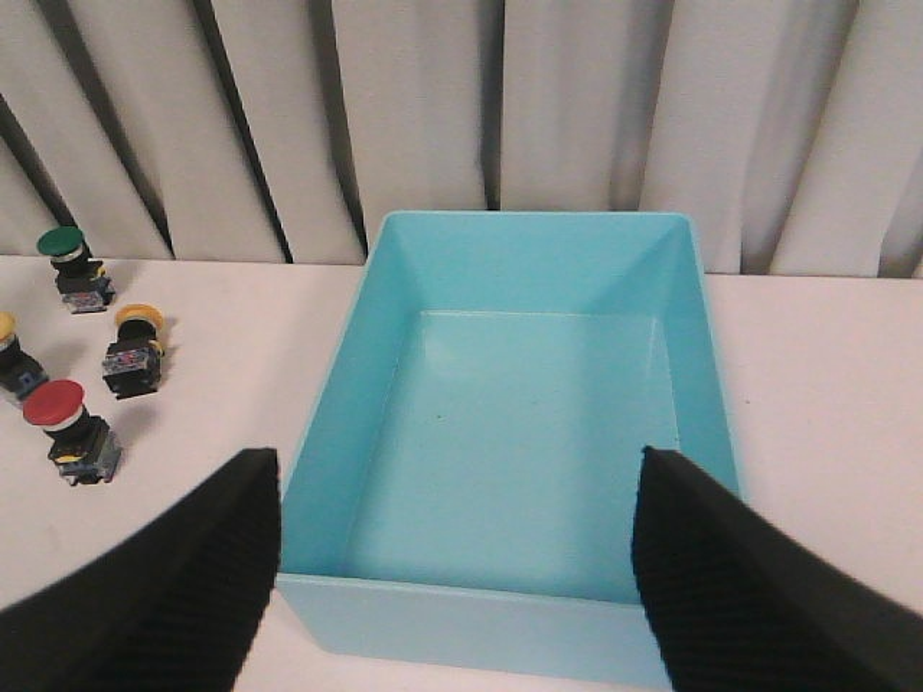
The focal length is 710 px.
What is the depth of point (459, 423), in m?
0.521
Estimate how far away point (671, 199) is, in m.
0.580
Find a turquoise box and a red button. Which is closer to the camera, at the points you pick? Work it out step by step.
Turquoise box: at (521, 349), depth ≈ 57.4 cm
Red button: at (55, 400), depth ≈ 47.1 cm
Comparison: 47.1 < 57.4
Answer: red button
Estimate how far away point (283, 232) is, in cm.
68.8
